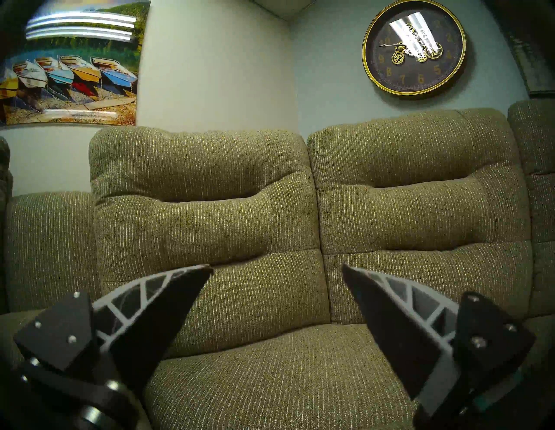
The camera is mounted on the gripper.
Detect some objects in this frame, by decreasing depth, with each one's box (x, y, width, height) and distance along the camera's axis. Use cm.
- round black wall clock: [362, 0, 104, 96], 91.7 cm
- colorful boat picture: [90, 57, 48, 33], 83.7 cm

